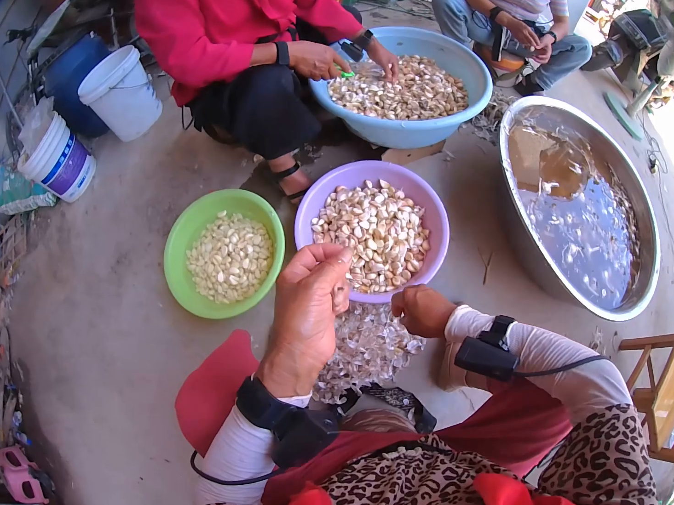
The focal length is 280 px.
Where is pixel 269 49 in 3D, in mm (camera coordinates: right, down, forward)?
(-127, -376, 411)

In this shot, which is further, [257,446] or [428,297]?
[428,297]

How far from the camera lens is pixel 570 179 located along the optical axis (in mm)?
626

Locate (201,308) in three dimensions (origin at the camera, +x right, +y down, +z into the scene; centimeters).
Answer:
(-33.4, 13.7, 62.4)

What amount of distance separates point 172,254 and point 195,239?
9.0 centimetres

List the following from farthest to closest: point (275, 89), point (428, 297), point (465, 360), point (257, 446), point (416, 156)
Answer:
point (416, 156) > point (275, 89) > point (428, 297) > point (465, 360) > point (257, 446)

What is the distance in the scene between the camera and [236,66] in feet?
1.282

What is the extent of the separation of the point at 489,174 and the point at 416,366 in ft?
2.073

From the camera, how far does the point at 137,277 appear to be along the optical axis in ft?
2.403

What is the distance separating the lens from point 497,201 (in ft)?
2.468

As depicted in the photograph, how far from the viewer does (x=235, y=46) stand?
37.2 centimetres

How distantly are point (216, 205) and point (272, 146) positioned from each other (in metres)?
0.299

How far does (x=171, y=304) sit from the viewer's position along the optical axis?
0.705 meters

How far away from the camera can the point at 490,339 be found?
27.3cm

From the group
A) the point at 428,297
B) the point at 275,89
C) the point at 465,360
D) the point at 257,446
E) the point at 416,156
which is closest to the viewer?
the point at 257,446

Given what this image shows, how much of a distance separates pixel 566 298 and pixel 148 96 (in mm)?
1738

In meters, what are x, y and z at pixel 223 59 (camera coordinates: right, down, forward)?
(-0.198, -0.335, 0.374)

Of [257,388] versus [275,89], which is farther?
[275,89]

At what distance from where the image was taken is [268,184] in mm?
825

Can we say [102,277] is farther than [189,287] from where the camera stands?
Yes

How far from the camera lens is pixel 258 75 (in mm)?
401

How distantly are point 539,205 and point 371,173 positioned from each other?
0.462 metres

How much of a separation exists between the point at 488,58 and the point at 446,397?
125.4 centimetres
